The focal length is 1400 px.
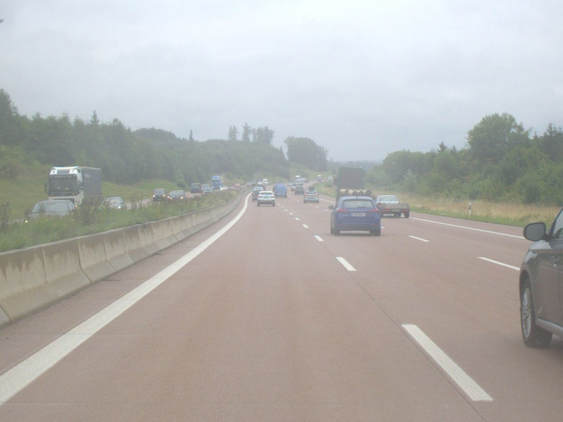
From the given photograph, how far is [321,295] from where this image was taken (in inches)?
827

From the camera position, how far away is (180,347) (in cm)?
1394

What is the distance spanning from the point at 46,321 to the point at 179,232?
2472 centimetres

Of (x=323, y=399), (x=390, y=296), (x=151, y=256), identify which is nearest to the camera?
(x=323, y=399)

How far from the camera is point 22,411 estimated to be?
32.3 feet

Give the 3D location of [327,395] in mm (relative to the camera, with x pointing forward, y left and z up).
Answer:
(10720, -355, -1405)

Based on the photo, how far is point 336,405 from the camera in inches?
399

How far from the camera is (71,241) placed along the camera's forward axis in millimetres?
21494

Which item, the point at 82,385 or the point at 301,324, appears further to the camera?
the point at 301,324

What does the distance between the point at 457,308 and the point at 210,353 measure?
6111mm

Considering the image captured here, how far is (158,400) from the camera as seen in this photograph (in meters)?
10.2

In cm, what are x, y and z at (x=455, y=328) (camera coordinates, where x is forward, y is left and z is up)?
(1608, -200, -134)

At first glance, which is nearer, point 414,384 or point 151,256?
point 414,384

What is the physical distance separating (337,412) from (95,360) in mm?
3514

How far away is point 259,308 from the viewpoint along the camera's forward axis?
1864cm

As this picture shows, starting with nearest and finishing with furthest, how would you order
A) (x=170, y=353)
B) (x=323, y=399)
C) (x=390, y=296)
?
(x=323, y=399) < (x=170, y=353) < (x=390, y=296)

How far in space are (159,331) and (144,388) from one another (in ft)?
14.9

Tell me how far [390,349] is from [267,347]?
4.03 feet

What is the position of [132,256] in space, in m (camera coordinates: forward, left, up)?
(28.32, 3.02, -0.91)

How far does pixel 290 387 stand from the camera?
11028mm

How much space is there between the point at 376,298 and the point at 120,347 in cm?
743

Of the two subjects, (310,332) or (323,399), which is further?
(310,332)

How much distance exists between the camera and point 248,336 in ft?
49.0
